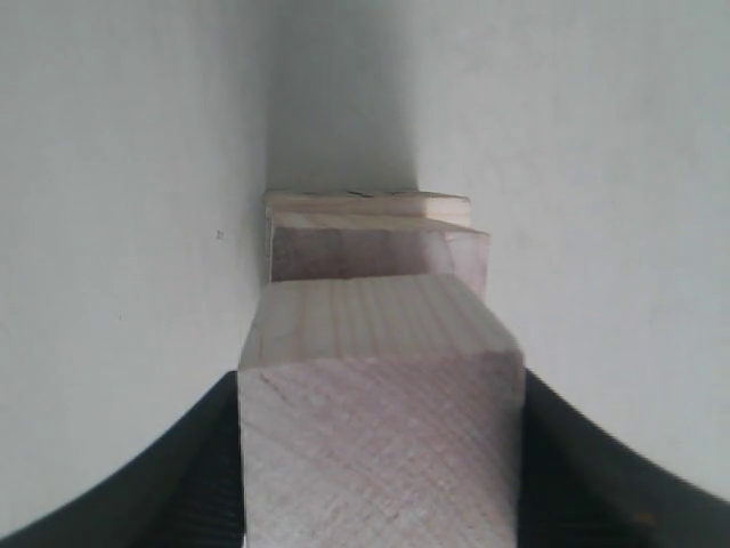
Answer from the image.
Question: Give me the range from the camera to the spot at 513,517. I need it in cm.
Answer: Roughly 6.6 cm from the viewpoint.

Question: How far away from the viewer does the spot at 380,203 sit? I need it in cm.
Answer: It's roughly 21.4 cm from the lens.

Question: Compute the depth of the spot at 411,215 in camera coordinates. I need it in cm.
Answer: Close to 21.1 cm.

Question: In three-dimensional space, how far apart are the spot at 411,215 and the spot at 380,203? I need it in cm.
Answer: Just about 1.3 cm.

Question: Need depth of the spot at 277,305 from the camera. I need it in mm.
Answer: Estimated at 125 mm.

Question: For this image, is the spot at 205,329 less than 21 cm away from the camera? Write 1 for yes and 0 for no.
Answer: 0

